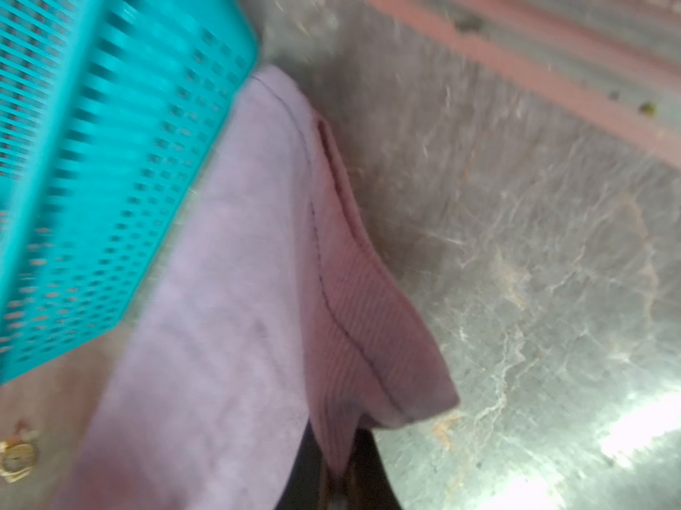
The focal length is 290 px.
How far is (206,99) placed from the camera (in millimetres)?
173

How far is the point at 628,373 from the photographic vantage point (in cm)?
12.0

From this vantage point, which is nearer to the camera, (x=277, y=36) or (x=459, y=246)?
(x=459, y=246)

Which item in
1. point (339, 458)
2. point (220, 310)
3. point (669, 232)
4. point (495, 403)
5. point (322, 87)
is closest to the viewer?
point (339, 458)

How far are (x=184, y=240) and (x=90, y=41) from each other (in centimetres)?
13.2

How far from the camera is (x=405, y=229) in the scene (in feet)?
0.512

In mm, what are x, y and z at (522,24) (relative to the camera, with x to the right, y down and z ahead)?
(96, -113, 151)

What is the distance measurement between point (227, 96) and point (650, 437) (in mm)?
264

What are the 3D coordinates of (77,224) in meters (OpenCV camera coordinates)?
(-0.149, -0.016, 0.157)

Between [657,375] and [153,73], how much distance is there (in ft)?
0.823

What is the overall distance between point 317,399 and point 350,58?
0.556ft

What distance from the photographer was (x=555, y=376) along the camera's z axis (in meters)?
0.130

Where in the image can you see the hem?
(352,335)

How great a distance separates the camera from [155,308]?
0.235 m

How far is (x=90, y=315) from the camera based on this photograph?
0.221 metres

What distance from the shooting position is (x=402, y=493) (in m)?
0.160

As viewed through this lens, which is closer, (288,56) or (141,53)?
(141,53)

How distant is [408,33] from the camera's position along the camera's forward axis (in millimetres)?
153
